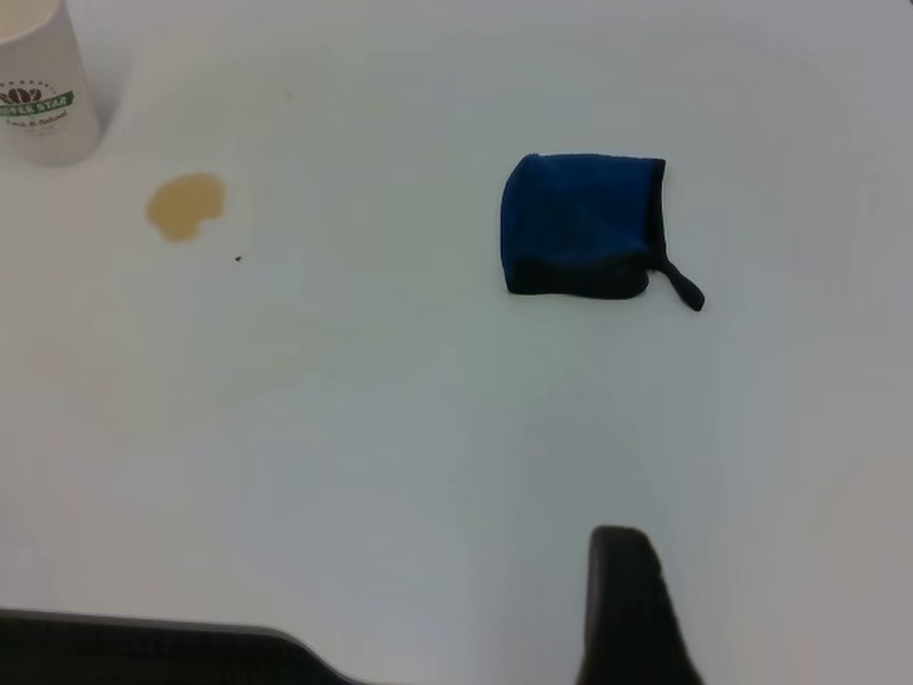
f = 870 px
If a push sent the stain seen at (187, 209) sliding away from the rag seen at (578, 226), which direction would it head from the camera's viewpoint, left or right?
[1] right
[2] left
2
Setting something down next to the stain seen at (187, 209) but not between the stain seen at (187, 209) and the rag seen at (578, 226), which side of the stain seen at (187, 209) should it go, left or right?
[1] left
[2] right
1
